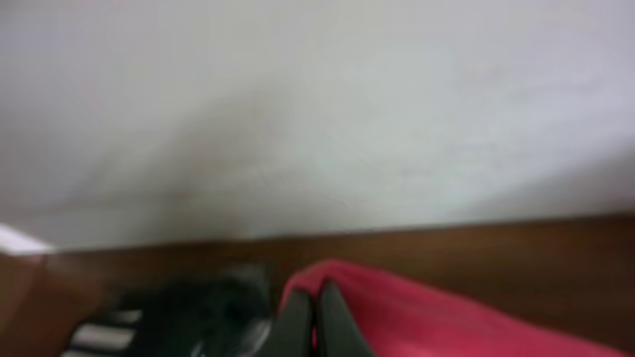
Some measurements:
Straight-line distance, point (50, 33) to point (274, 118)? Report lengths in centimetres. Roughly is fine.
17
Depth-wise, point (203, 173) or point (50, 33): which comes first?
point (50, 33)
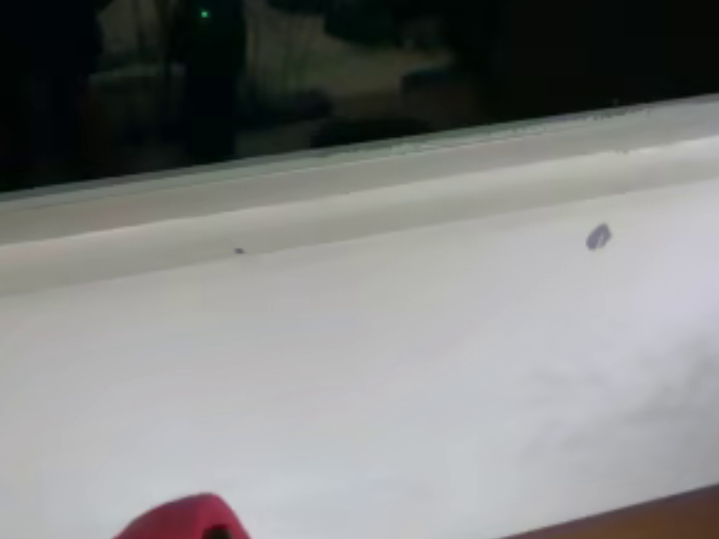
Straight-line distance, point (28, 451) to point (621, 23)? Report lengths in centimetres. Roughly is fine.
44
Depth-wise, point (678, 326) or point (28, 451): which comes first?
point (28, 451)
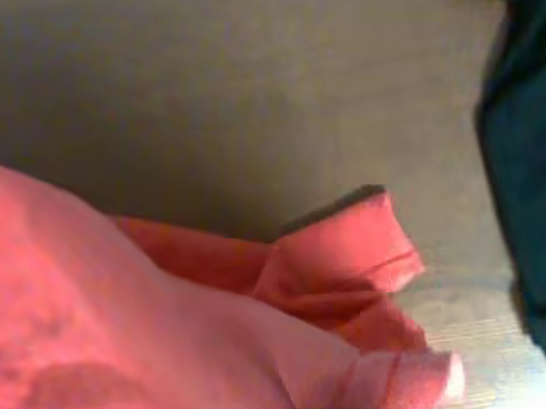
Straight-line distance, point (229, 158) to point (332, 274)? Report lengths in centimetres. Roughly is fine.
12
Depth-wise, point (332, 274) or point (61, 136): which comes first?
point (332, 274)
